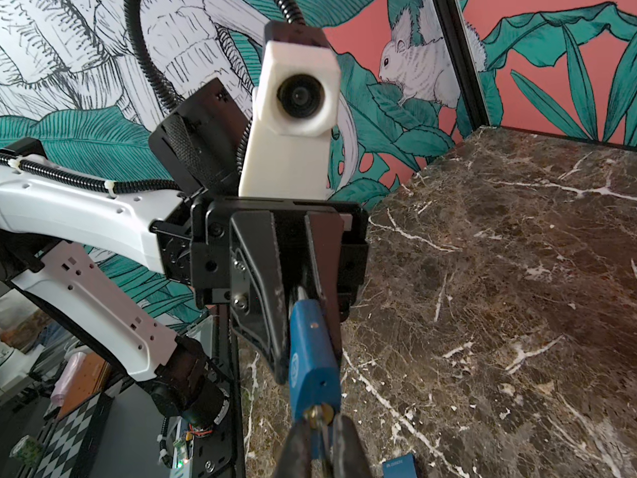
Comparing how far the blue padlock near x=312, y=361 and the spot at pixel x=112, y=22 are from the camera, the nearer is the blue padlock near x=312, y=361.
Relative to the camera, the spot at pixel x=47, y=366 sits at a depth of 108.2 centimeters.
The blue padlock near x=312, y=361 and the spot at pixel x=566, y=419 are 34.0 centimeters apart.
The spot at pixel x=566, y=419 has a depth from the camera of 31.6 centimeters.
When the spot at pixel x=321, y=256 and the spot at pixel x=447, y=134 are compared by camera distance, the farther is the spot at pixel x=447, y=134.
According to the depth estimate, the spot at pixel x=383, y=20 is 70.9 centimeters from the camera.
